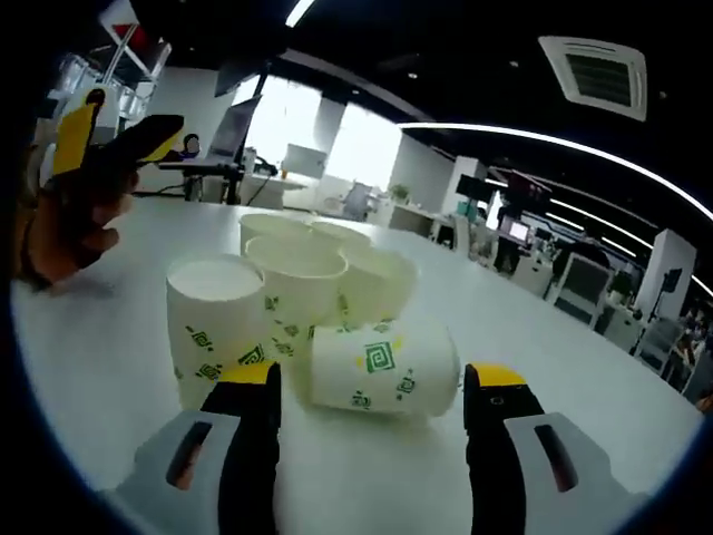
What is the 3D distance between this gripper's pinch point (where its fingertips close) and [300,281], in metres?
0.066

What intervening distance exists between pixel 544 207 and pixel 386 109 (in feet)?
11.986

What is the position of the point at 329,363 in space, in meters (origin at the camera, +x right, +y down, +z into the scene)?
(-0.020, 0.051, 0.105)

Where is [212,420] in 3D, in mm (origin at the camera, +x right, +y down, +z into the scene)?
(-51, 52, 50)

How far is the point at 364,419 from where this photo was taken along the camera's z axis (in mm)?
128

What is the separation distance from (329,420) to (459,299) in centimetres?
32.9

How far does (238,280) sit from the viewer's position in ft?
0.325

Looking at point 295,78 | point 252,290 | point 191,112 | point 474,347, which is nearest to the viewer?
point 252,290

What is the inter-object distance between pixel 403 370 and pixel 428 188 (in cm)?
601.8

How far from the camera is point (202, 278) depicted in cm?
8.7

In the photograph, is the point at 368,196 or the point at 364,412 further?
the point at 368,196

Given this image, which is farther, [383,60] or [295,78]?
[295,78]

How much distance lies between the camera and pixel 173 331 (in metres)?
0.077

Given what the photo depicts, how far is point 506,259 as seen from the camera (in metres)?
2.978

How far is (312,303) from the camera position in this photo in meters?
0.145

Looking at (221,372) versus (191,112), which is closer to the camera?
(221,372)

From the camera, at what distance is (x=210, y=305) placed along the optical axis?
0.253 ft

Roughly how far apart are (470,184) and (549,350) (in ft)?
12.771

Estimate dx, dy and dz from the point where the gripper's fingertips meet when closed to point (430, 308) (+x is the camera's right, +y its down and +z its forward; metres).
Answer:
(0.075, 0.015, 0.195)

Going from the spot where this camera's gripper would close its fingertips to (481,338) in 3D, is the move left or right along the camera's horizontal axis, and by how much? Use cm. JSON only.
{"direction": "right", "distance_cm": 13.6}

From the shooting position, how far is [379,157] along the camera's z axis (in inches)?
186.73

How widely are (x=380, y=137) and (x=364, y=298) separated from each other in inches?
201.76

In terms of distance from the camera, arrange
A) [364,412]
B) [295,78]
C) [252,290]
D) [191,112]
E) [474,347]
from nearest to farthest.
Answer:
[252,290], [364,412], [474,347], [191,112], [295,78]

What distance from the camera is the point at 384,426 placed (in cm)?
12.6

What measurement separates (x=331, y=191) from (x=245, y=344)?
442.7cm

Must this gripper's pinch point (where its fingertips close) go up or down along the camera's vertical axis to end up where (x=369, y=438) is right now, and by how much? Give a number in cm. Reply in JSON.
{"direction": "down", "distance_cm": 5.5}

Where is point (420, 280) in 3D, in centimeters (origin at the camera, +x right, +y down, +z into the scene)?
(9.4, 4.0, 43.1)
